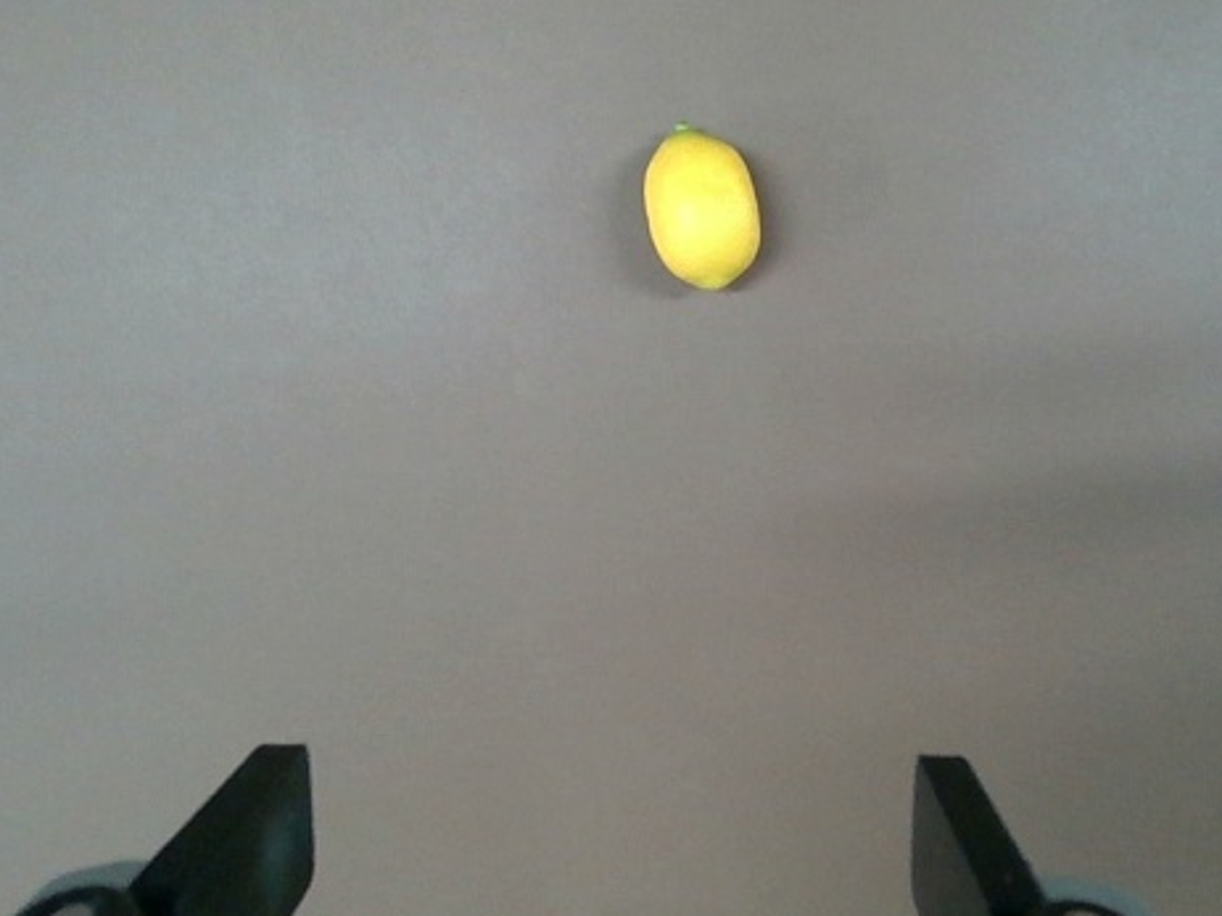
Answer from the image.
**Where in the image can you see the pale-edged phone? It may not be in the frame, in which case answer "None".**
None

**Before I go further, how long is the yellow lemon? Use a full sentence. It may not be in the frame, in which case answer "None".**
The overall length of the yellow lemon works out to 9.5 centimeters.

